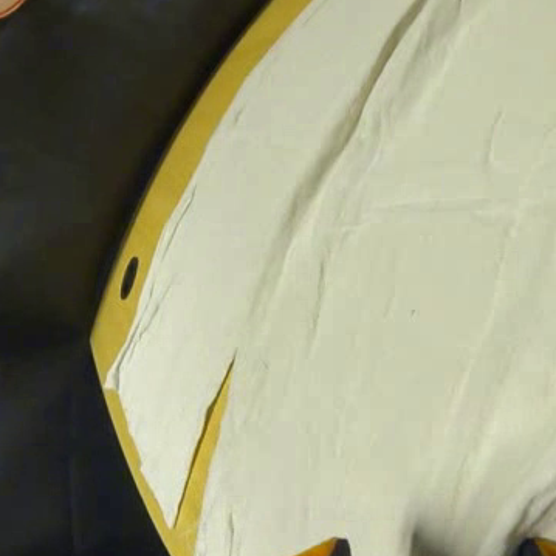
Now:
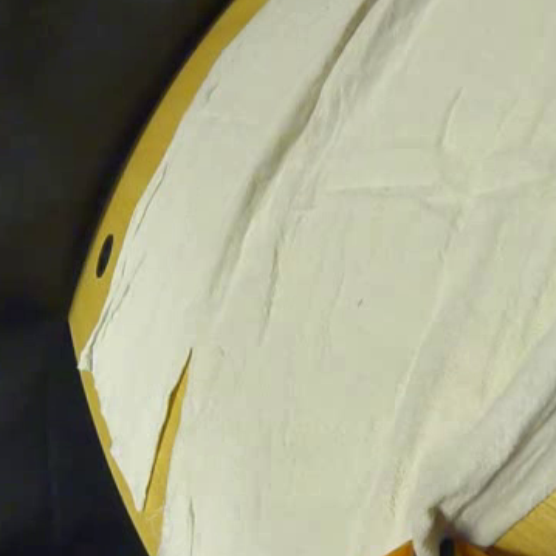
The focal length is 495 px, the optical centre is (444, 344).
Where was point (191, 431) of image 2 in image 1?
[231, 444]
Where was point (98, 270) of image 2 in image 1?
[122, 292]
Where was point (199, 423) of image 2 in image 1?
[240, 436]
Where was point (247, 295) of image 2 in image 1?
[292, 308]
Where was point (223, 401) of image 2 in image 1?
[268, 413]
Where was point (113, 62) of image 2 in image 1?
[135, 85]
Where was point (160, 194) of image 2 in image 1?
[189, 215]
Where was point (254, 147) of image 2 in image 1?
[292, 167]
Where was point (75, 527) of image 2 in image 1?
[95, 547]
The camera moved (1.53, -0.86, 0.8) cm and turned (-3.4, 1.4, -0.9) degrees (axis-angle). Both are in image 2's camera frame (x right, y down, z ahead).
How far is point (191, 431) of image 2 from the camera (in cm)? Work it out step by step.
Same point in image 1: (231, 444)
Lens distortion: too large to triangulate
Depth by eye ≈ 25.0 cm
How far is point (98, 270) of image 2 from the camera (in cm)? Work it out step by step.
Same point in image 1: (122, 292)
Lens distortion: too large to triangulate
Depth by eye ≈ 48.0 cm
